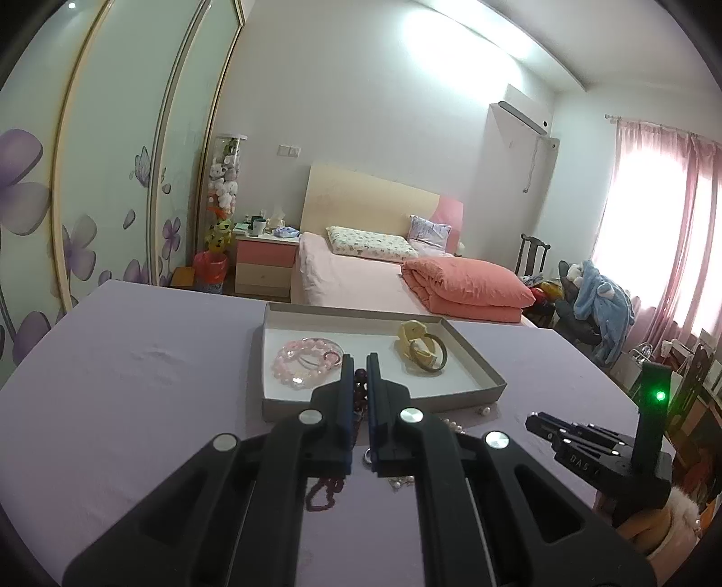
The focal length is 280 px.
Compute the depth of the surface at (170, 343) in camera coordinates. Use centimeters.
=> 30.9 centimetres
Along the viewing direction, how far away is the bed at (361, 275)? Use centimeters.
=> 162.0 centimetres
Tell me the distance from the camera to the surface at (330, 110). Use centimeters.
=> 188.3 centimetres
Give me the range from the camera to the surface at (195, 379). Use centimeters.
=> 27.3 centimetres
From this vantage point, how far off is the surface at (445, 452)? Use centimeters.
=> 6.2 centimetres
